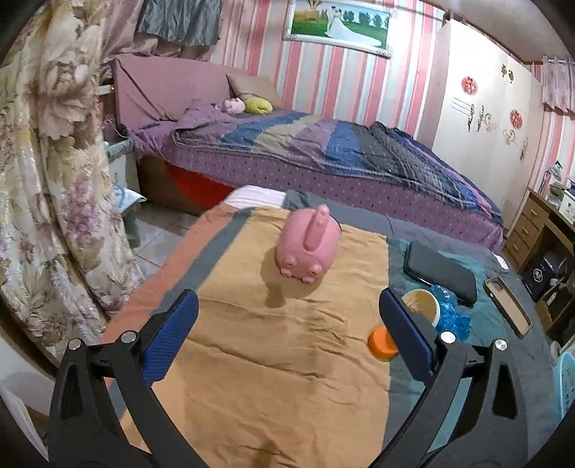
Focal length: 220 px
- Which lies at the greater depth: pixel (189, 98) or pixel (408, 215)?
= pixel (189, 98)
- What distance separates pixel (219, 199) from the camera? Answer in mm. Digits only.
= 1035
- Measure the straight-line distance from pixel (313, 58) to pixel (179, 130). Answer in mm. Digits only.
= 2114
- Which is more close to camera, pixel (313, 58) or pixel (179, 130)?
= pixel (179, 130)
- what depth is pixel (174, 193) at
Answer in mm. Digits only.
= 1114
- distance camera pixel (324, 62)
Answer in mm. Digits only.
= 2079
